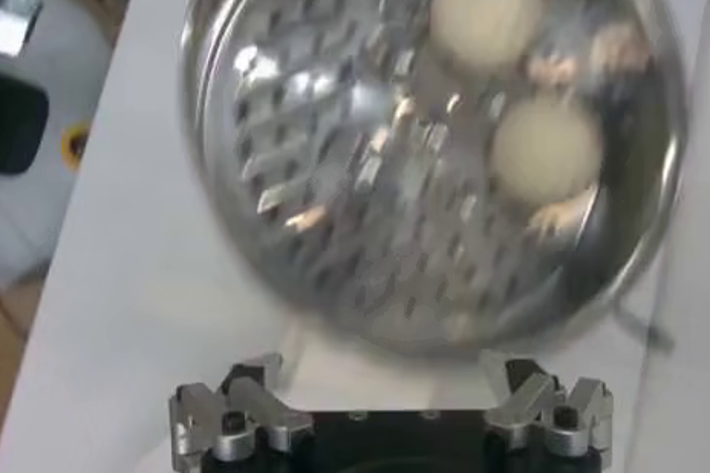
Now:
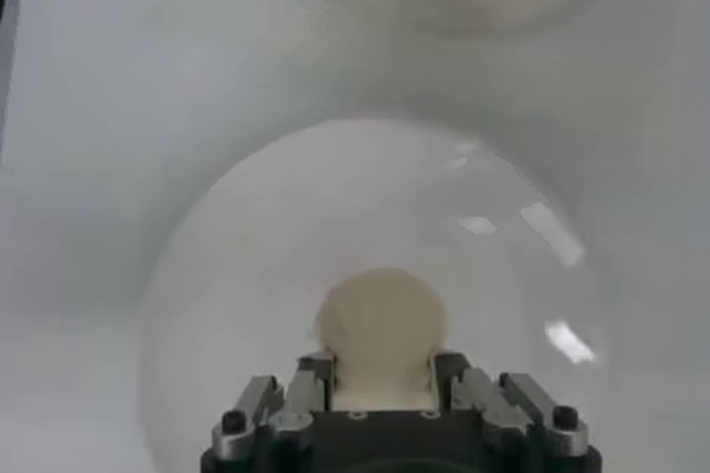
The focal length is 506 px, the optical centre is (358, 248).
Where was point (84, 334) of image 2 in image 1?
out of view
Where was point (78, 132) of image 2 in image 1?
[71, 381]
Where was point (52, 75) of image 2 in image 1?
[59, 339]
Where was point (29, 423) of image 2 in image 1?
out of view
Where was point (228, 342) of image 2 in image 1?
out of view
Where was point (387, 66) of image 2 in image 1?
[311, 341]
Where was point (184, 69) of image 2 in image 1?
[156, 338]
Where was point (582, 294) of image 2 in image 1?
out of view
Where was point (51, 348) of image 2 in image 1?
out of view
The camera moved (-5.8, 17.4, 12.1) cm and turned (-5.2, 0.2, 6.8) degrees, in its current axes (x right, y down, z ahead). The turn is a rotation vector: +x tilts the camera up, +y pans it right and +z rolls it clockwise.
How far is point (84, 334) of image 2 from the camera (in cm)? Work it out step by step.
In image 1: out of view, so can't triangulate
Depth ≈ 31.2 cm
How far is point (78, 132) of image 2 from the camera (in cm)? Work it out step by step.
In image 1: (71, 381)
Lens distortion: small
Corrected for the turn = (71, 381) rotated by (5.2, -0.2, -6.8) degrees = (90, 365)
Parallax in y = 365 - 132 = 233 px
Pixels from centre = 365 - 248 = 117 px
Depth = (focal length × move down - pixels from centre × move ahead) / parallax = (506 × 17.4 - 117 × 12.1) / 233 = (8804.4 - 1415.7) / 233 = 7388.7 / 233 = 31.7 cm
